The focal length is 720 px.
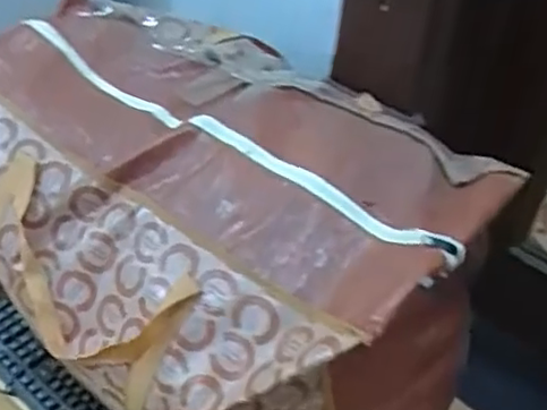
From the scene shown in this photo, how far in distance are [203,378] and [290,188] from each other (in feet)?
0.743

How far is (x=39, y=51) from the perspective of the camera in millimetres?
950

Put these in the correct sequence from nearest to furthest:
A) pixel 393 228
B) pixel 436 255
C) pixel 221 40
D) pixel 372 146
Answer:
pixel 436 255, pixel 393 228, pixel 372 146, pixel 221 40

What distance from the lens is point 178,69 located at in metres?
0.964

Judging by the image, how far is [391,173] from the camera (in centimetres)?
78.3

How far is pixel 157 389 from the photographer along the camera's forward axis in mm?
734

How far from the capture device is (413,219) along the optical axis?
0.705 metres

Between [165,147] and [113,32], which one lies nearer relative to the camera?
[165,147]

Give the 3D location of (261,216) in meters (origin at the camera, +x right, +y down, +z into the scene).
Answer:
(-0.014, 0.013, 0.789)

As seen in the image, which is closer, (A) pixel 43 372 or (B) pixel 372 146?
(B) pixel 372 146

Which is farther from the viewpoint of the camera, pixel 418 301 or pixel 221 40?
pixel 221 40

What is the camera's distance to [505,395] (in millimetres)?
1563

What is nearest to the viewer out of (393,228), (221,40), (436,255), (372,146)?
(436,255)

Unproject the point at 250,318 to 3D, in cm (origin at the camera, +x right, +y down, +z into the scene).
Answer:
(-2.4, 11.6, 72.2)

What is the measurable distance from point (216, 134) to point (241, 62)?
0.490ft

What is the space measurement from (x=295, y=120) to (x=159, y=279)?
0.813 feet

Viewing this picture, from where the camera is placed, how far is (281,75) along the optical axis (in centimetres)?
94.7

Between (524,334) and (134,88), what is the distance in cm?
95.6

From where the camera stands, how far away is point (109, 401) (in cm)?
80.1

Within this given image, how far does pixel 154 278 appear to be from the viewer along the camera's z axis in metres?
0.780

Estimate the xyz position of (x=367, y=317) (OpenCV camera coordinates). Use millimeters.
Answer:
(80, 98, 622)

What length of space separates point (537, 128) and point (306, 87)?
0.719 m

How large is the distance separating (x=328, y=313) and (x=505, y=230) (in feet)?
2.536
